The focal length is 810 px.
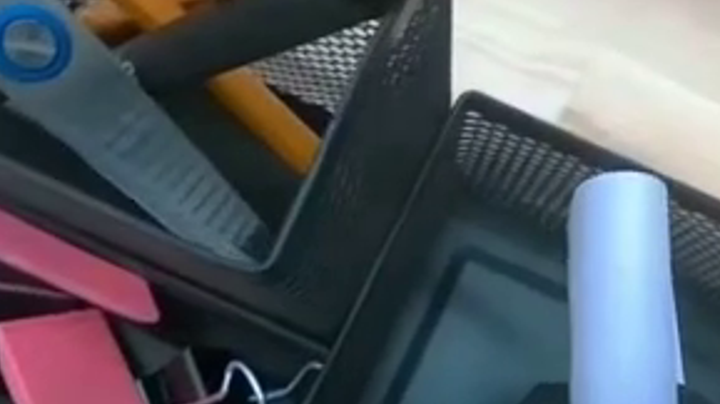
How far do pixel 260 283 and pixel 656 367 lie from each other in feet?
0.152

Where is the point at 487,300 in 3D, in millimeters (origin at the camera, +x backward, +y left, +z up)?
(-190, -30, -23)

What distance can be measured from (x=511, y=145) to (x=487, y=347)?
5.0 cm

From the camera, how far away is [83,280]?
7.03 inches

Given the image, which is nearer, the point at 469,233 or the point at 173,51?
the point at 173,51

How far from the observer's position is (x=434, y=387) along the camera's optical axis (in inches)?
7.28

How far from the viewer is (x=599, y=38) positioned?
0.212 m

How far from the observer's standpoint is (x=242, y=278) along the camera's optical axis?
97 mm

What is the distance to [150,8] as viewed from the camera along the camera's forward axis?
13.1cm

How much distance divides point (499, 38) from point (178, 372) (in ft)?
0.373

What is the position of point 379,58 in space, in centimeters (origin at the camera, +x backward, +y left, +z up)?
(-10.8, -0.3, 1.8)

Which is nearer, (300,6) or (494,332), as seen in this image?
(300,6)

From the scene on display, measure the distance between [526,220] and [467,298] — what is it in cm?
2.3

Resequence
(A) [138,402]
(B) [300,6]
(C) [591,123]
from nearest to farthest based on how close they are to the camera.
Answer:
(B) [300,6] < (A) [138,402] < (C) [591,123]

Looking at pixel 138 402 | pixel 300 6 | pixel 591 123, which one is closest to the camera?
pixel 300 6

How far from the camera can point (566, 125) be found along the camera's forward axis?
205 mm

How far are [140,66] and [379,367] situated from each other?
0.087 m

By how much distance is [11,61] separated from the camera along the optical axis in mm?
124

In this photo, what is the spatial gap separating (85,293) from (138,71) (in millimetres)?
66

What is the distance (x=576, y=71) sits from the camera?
0.688 feet

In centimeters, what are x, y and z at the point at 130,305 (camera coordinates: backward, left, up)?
(-18.0, 4.6, -2.2)

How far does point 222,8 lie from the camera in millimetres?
123
